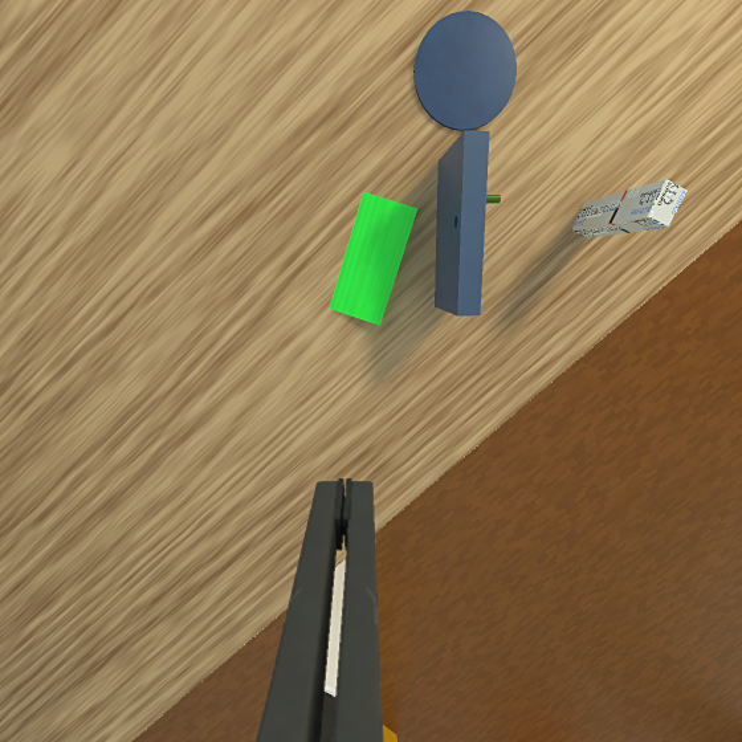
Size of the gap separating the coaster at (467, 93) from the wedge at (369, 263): 85 millimeters
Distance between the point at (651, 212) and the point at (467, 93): 213 millimeters
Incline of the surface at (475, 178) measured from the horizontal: 0 degrees
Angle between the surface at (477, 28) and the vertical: 90 degrees
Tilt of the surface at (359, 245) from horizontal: 13 degrees
